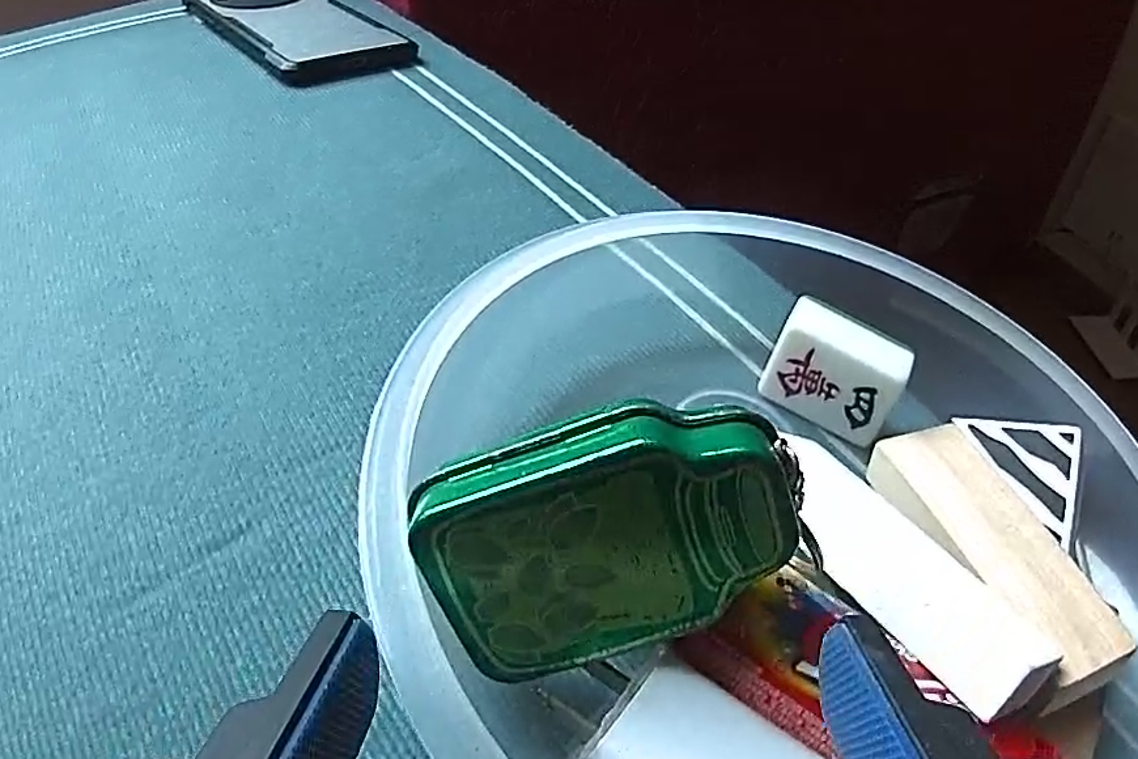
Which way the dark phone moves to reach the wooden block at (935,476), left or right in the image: right.
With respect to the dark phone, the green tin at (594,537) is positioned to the right in the frame.
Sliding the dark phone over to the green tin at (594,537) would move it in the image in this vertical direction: down.
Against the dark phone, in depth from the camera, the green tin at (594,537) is closer.
